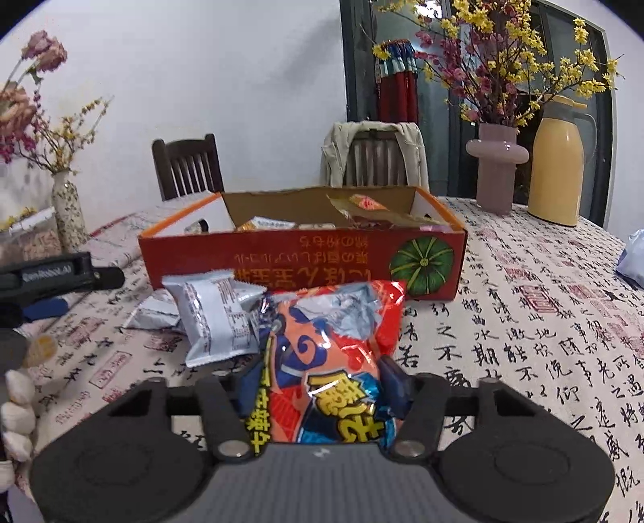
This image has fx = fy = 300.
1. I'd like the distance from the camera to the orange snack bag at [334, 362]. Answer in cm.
11.7 centimeters.
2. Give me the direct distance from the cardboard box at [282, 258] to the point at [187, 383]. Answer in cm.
13.2 centimeters.
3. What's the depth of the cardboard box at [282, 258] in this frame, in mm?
260 millimeters.
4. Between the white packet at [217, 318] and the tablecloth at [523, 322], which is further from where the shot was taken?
The tablecloth.
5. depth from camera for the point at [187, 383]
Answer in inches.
7.4 inches.
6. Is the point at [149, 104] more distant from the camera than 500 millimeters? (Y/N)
Y.
